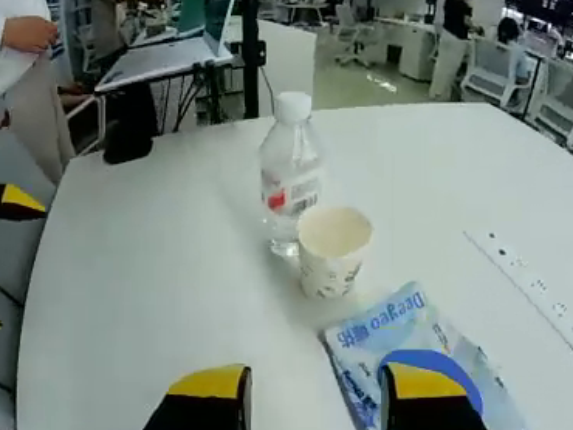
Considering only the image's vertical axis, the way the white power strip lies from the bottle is down.
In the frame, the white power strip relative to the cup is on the right.
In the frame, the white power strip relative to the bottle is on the right.
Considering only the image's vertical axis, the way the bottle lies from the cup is up.
